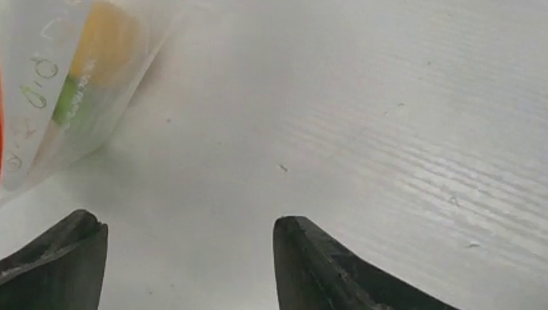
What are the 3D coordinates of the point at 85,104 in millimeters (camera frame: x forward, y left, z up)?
(366, 129, 34)

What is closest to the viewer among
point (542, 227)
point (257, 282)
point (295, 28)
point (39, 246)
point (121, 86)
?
point (39, 246)

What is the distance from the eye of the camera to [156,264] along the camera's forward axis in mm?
350

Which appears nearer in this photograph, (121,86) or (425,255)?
(425,255)

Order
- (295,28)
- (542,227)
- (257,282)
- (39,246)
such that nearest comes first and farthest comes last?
(39,246) < (542,227) < (257,282) < (295,28)

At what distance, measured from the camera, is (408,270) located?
0.951 feet

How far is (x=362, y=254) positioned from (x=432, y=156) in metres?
0.062

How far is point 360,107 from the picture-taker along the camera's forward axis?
317 millimetres

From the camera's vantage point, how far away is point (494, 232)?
278 mm

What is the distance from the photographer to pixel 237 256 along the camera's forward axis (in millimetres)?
328

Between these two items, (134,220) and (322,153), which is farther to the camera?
(134,220)

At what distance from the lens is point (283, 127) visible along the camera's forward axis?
333 millimetres

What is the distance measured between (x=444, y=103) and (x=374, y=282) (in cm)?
21.9

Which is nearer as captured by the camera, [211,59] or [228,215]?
[228,215]

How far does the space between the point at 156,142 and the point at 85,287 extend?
0.247 metres

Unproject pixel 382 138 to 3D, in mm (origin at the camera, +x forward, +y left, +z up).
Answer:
(308, -57, 9)

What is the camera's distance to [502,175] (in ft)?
0.924

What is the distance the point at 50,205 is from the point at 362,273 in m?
0.347

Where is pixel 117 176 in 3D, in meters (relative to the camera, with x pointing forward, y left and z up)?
(0.377, 0.109, -0.015)

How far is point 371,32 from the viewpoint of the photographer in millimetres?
323

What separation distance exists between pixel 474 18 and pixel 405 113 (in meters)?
0.059

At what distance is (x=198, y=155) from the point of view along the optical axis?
0.353 m

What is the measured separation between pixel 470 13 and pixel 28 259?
0.267m
